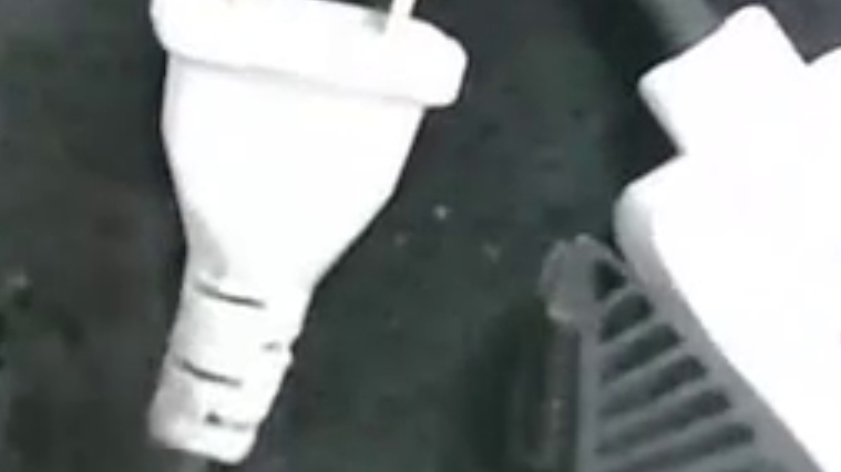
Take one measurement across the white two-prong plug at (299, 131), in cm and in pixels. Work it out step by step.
Real span ≈ 2.0 cm
Endpoints: (161, 131), (417, 131)
Span in pixels = 417 - 161 = 256 px
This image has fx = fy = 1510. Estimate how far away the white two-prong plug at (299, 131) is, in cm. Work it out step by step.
Distance = focal length · real span / span in pixels = 1510 · 2.0 / 256 = 11.8 cm
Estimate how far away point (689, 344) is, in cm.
11.2
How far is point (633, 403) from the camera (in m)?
0.108
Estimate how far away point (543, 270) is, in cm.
12.5
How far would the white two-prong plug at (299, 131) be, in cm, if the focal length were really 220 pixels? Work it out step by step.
Distance = focal length · real span / span in pixels = 220 · 2.0 / 256 = 1.7 cm
